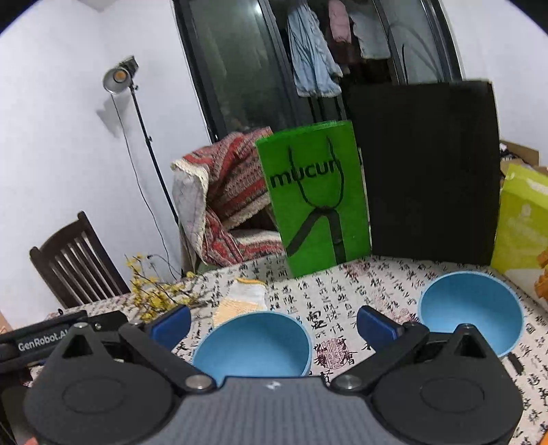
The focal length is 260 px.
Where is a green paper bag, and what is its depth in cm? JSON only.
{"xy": [317, 197], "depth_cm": 43.7}
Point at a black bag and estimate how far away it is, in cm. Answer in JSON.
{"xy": [425, 171], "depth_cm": 35.7}
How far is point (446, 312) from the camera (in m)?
0.293
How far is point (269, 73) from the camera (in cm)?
156.1
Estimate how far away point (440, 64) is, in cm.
149.4
